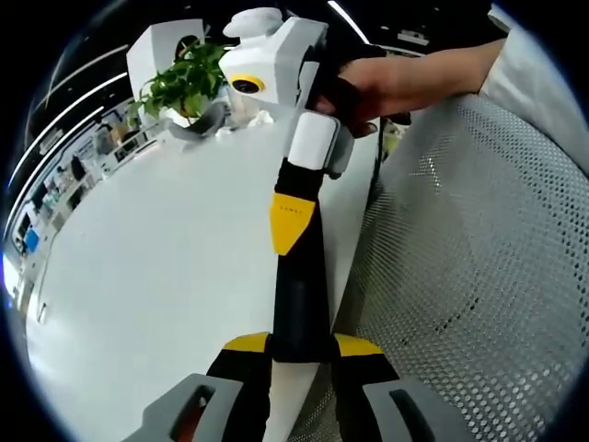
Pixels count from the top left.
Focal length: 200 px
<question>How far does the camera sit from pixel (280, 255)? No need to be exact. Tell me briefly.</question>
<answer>Depth: 148 mm.</answer>
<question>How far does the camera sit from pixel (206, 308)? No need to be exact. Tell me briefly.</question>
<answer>Depth: 140 mm.</answer>
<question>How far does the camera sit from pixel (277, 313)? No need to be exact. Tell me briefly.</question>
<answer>Depth: 123 mm.</answer>
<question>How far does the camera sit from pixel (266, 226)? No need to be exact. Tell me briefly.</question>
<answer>Depth: 198 mm.</answer>
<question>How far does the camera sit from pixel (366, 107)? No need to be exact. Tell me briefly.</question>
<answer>Depth: 113 mm.</answer>
